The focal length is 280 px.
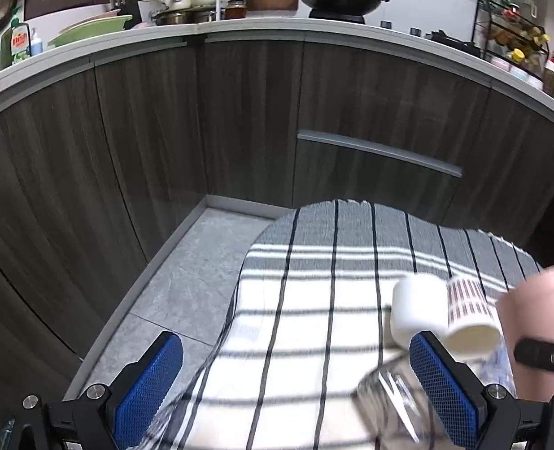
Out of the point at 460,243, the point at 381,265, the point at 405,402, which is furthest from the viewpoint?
the point at 460,243

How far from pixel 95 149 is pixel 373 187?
0.887 metres

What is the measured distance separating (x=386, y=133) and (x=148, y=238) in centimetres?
85.4

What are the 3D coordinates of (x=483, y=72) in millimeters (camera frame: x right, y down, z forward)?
(600, -486, 559)

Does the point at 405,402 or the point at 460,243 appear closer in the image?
the point at 405,402

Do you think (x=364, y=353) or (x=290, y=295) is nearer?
(x=364, y=353)

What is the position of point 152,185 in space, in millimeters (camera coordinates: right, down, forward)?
(-403, -134, 827)

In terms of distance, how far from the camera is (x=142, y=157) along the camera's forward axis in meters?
0.744

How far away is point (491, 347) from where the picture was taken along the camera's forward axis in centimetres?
21.4

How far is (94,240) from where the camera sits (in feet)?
2.012

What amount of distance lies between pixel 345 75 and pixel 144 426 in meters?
0.899

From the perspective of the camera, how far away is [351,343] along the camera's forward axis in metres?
0.272

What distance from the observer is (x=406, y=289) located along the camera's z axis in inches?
10.39

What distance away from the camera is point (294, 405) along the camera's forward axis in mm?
218

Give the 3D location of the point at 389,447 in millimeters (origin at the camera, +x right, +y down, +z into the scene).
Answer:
(99, 199, 172)

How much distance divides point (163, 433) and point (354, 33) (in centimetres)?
93.3

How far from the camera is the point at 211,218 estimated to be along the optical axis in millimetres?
1221

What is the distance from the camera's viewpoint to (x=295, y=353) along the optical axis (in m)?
0.263

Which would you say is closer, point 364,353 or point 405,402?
point 405,402

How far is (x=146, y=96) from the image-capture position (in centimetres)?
67.9

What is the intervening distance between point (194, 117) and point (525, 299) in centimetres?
106.3

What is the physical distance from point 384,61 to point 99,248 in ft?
3.169

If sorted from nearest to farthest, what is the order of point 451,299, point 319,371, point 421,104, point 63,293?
point 319,371, point 451,299, point 63,293, point 421,104
